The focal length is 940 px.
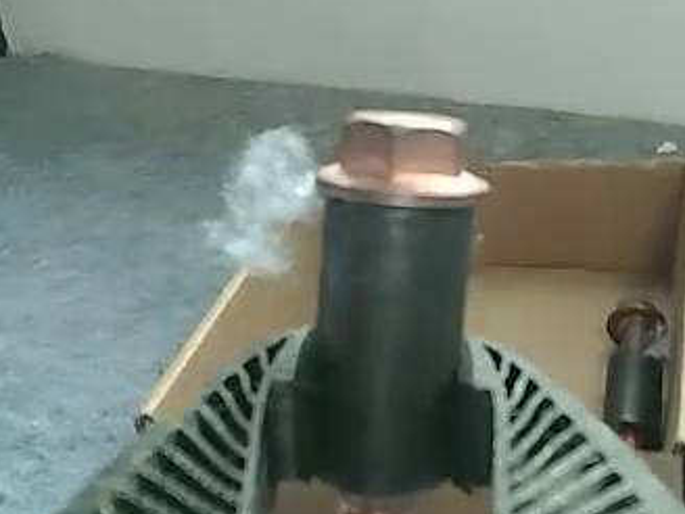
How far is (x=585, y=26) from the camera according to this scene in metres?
0.473

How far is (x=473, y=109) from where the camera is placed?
0.530 m

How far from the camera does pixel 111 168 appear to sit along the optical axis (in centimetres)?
55.2

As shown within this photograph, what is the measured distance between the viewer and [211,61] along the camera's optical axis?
2.112 ft

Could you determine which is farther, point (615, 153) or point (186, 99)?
point (186, 99)

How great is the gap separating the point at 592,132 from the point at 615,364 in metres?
0.203

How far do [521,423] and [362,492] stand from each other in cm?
2.2

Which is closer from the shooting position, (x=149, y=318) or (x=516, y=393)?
(x=516, y=393)

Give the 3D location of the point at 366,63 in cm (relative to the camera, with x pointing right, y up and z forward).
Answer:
(1.4, 11.8, 56.9)

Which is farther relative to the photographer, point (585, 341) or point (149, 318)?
point (149, 318)

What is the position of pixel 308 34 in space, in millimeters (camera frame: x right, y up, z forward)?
(-22, 139, 583)

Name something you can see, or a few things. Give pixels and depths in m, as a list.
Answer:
- box (575, 216): 0.359 m

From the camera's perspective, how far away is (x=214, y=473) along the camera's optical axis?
10.1cm

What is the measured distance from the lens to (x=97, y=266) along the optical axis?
0.458 metres

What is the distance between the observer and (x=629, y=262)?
1.190ft

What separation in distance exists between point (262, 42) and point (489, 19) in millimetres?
168

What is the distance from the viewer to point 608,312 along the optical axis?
34.8 cm

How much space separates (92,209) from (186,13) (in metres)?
0.185
